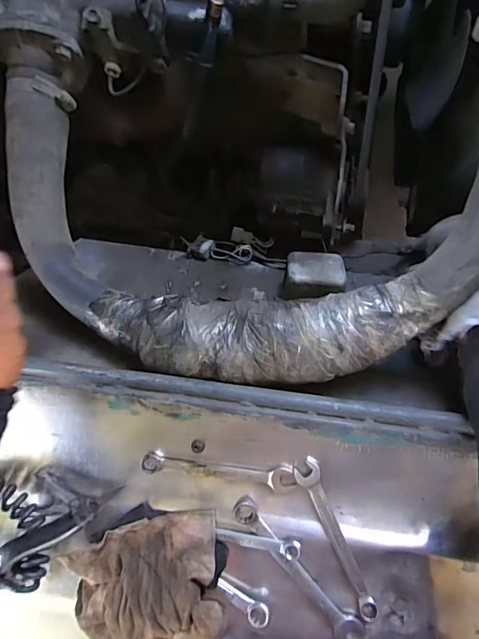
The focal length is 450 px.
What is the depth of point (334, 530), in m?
0.412
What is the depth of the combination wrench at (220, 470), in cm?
42.6
